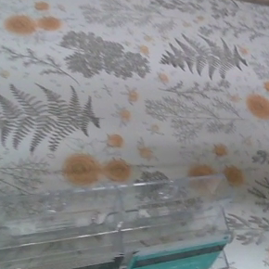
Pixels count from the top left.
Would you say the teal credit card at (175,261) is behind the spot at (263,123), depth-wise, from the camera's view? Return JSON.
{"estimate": false}
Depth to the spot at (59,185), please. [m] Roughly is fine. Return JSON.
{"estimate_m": 0.39}
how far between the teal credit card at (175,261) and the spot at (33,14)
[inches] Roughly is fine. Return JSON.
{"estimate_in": 16}
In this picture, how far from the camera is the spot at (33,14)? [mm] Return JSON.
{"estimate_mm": 524}
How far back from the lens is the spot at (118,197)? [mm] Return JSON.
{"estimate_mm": 397}
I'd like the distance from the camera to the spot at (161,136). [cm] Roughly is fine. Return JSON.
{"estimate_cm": 46}
